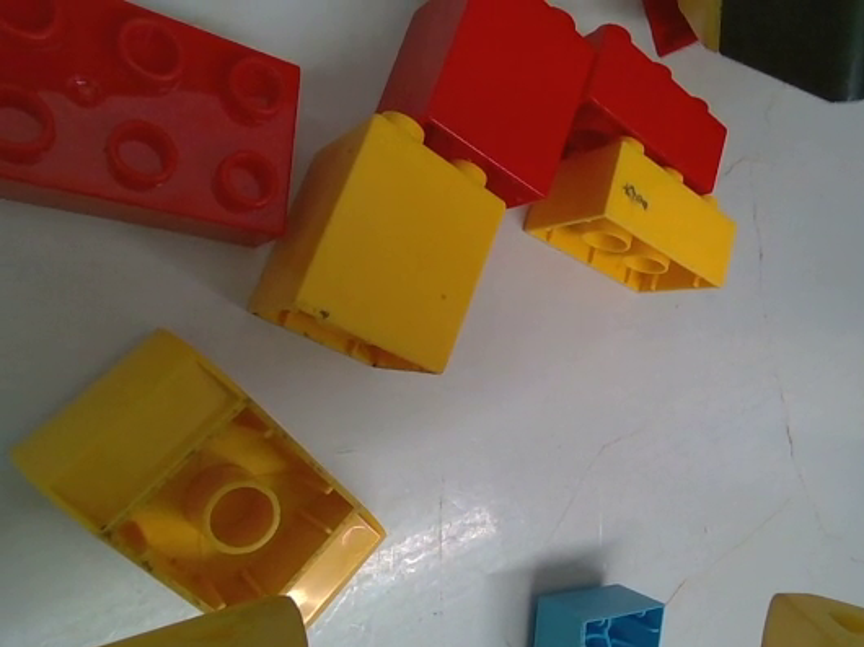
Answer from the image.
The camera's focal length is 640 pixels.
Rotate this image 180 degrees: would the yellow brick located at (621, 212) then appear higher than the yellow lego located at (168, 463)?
no
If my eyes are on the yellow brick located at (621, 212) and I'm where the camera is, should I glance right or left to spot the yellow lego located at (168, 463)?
left
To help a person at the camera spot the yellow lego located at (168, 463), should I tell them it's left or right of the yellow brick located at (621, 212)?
left
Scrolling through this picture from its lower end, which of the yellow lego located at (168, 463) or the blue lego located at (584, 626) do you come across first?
the blue lego
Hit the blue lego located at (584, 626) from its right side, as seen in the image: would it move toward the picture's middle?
yes
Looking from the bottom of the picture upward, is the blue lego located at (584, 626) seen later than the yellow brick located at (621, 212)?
no
